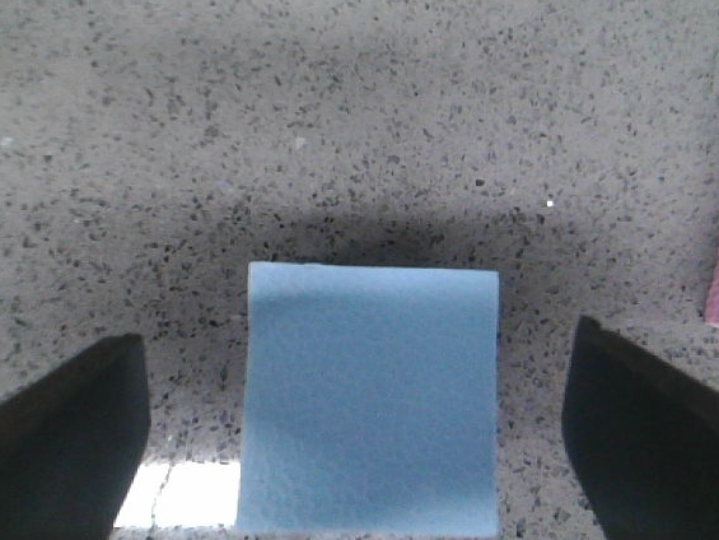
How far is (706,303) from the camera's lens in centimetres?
22.1

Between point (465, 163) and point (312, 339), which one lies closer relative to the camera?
point (312, 339)

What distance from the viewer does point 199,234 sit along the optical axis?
0.205m

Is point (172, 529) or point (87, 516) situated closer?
point (87, 516)

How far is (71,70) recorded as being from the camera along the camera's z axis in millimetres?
204

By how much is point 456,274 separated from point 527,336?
2.93 inches

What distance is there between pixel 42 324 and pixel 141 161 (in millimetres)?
60

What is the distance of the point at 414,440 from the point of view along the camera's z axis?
0.147m

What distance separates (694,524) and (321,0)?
0.635ft

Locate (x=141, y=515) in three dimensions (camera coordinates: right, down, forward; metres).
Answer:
(-0.067, 0.075, 0.198)

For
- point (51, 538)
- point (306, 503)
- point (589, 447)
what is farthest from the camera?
point (306, 503)

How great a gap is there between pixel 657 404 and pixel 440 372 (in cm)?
7.0

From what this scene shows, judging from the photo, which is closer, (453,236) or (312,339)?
(312,339)

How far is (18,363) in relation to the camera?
0.646 ft

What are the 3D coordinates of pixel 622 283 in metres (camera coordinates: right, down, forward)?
(0.091, 0.004, 0.219)

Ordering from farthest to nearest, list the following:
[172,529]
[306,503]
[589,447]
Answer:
[172,529] → [306,503] → [589,447]

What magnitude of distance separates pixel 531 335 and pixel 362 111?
0.315ft

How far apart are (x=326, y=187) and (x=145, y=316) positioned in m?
0.072

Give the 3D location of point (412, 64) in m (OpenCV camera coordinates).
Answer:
(0.019, -0.073, 0.216)

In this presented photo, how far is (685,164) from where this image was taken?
8.81 inches

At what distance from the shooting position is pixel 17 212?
20.0 centimetres

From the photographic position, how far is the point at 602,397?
0.311 ft

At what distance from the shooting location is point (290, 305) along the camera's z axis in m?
0.147
